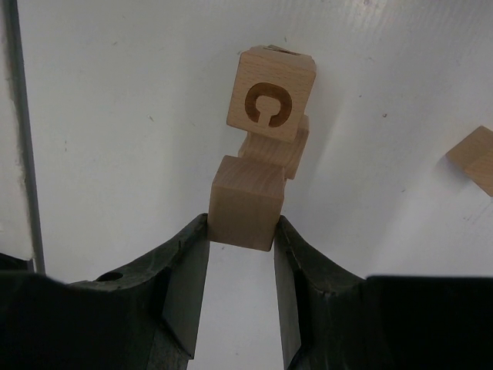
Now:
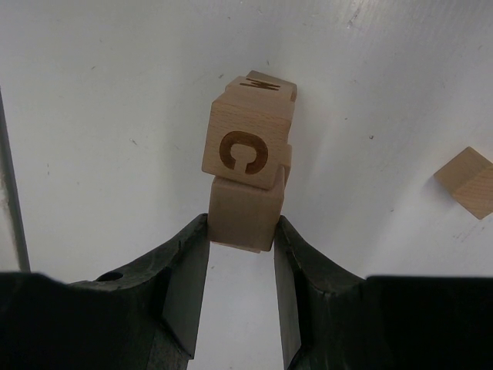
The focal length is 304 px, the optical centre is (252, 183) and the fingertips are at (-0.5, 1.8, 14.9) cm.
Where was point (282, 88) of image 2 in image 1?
[302, 55]
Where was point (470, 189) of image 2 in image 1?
[483, 165]
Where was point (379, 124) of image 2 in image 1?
[392, 102]
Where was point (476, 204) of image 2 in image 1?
[489, 180]
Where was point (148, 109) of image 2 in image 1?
[166, 86]
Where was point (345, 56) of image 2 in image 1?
[361, 33]
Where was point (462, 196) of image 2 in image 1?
[475, 172]
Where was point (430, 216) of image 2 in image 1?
[442, 197]
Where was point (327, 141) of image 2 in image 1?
[341, 119]
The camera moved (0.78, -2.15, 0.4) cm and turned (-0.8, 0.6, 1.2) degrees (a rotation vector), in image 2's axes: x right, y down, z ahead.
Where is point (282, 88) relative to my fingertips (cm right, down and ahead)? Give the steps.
In image 1: (302, 55)
Lens distortion: small
Corrected for the turn = (302, 55) rotated by (0.8, -0.6, -1.2) degrees = (296, 49)
Shift in y = 49 - 88 = -39 px
Pixels from centre = 49 - 183 = -134 px
Depth = (focal length · move down - pixels from centre · move ahead) / shift = (304 · (-2.15) - (-134) · 0.4) / (-39) = (-653.6 - (-53.6)) / (-39) = -600 / (-39) = 15.4 cm
Right of the camera = (x - centre x) · depth / focal length = (282 - 252) · 15.4 / 304 = 1.5 cm
Down from the camera = (y - centre y) · depth / focal length = (88 - 183) · 15.4 / 304 = -4.8 cm
From the fingertips = (right, down, depth) - fingertips = (1.5, -4.8, 15.4) - (-0.5, 1.8, 14.9) = (2.0, -6.6, 0.5) cm
Is that point where the fingertips would close? no
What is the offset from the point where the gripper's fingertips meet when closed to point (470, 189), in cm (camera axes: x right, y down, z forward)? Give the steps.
In image 1: (483, 165)
Lens distortion: small
Corrected for the turn = (483, 165) rotated by (0.8, -0.6, -1.2) degrees = (478, 156)
Shift in y = 156 - 189 = -33 px
Pixels from centre = 156 - 183 = -27 px
Depth = (focal length · move down - pixels from centre · move ahead) / shift = (304 · (-2.15) - (-27) · 0.4) / (-33) = (-653.6 - (-10.8)) / (-33) = -642.8 / (-33) = 19.5 cm
Right of the camera ≈ 14.2 cm
Down from the camera ≈ 0.4 cm
From the fingertips = (right, down, depth) - fingertips = (14.2, 0.4, 19.5) - (-0.5, 1.8, 14.9) = (14.7, -1.4, 4.6) cm
Is that point where the fingertips would close? no
